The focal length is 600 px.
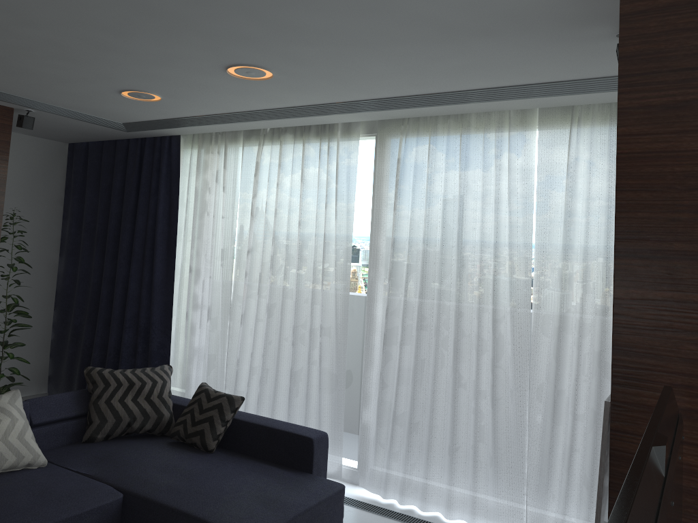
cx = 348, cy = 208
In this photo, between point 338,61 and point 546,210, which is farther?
point 546,210

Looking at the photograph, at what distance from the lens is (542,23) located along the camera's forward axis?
7.78 feet

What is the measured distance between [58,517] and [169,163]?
312cm

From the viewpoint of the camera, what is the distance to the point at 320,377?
4.32 meters

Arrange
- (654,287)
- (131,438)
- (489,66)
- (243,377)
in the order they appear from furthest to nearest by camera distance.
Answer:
1. (243,377)
2. (131,438)
3. (489,66)
4. (654,287)

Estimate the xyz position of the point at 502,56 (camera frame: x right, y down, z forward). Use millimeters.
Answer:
(707, -698, 2770)

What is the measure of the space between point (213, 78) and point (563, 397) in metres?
2.71

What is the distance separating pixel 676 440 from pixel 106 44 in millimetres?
2810

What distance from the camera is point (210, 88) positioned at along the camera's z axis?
3636 millimetres

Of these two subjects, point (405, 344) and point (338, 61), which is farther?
point (405, 344)

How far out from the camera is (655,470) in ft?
3.33

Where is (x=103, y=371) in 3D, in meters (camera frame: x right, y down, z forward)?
(-1.65, 1.10, 4.06)

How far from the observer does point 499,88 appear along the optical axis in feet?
10.7

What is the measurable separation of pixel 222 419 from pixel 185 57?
225 cm

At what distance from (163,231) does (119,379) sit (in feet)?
5.10

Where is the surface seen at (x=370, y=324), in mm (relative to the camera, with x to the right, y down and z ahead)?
(147, 802, 4135)

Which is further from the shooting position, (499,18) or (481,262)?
(481,262)

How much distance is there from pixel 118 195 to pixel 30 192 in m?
0.89

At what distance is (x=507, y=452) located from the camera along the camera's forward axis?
3603mm

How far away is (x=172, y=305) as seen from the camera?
5.12 m

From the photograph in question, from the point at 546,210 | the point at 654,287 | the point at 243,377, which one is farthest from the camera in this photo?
the point at 243,377

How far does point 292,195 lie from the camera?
4651mm

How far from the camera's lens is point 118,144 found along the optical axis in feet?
18.4
